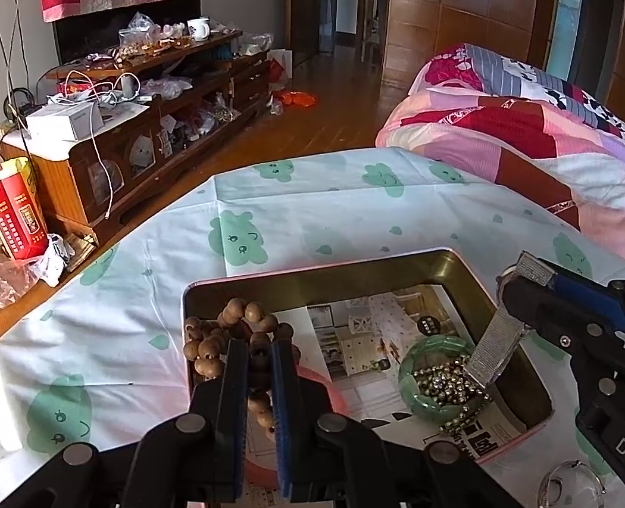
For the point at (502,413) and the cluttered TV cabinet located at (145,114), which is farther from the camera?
the cluttered TV cabinet located at (145,114)
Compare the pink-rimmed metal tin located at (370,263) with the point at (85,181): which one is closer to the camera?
the pink-rimmed metal tin located at (370,263)
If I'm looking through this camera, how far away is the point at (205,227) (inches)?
about 12.1 in
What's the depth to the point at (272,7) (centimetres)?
about 239.7 cm
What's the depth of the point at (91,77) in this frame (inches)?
about 39.2 in
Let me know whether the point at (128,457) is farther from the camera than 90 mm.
no
